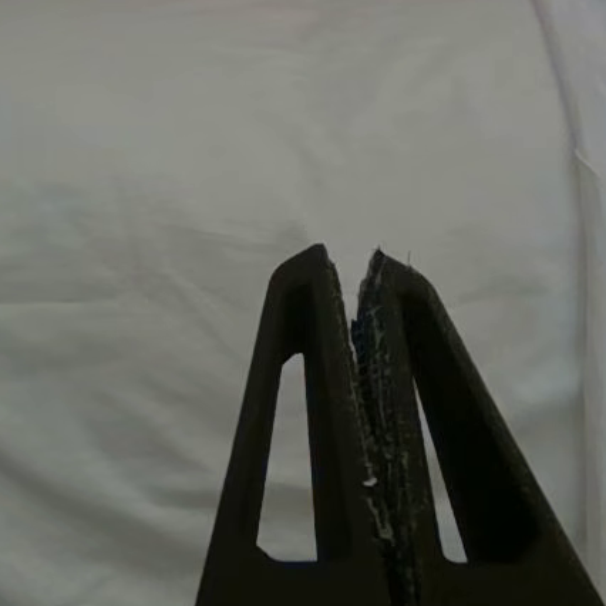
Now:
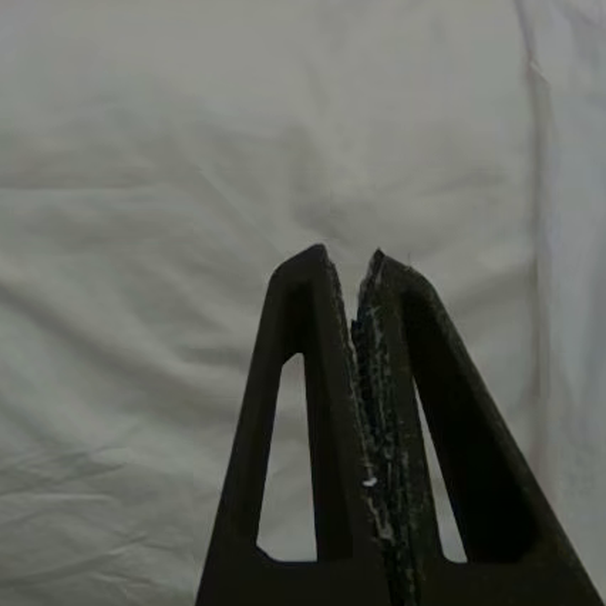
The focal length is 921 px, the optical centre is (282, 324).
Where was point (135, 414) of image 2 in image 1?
[99, 567]
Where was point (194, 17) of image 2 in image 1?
[169, 88]
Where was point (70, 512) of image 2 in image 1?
out of view
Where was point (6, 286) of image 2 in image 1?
out of view
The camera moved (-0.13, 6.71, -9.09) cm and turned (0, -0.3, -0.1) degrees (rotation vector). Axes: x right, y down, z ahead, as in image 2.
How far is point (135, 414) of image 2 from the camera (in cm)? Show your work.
In image 1: (99, 567)
Lens distortion: small
Corrected for the turn = (99, 567) rotated by (0, 0.3, 0.1) degrees = (104, 566)
Disparity in y = 566 - 414 = 152 px
Pixels from centre = 566 - 324 = 242 px
Depth = (focal length * move down - pixels from centre * move ahead) / disparity = (921 * 6.71 - 242 * (-9.09)) / 152 = (6179.91 - (-2199.78)) / 152 = 8379.69 / 152 = 55.1 cm
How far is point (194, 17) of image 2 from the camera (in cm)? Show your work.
In image 1: (169, 88)
Lens distortion: small
Corrected for the turn = (169, 88) rotated by (0, 0.3, 0.1) degrees = (174, 88)
Disparity in y = 88 - 17 = 71 px
Pixels from centre = 88 - 324 = -236 px
Depth = (focal length * move down - pixels from centre * move ahead) / disparity = (921 * 6.71 - (-236) * (-9.09)) / 71 = (6179.91 - 2145.24) / 71 = 4034.67 / 71 = 56.8 cm
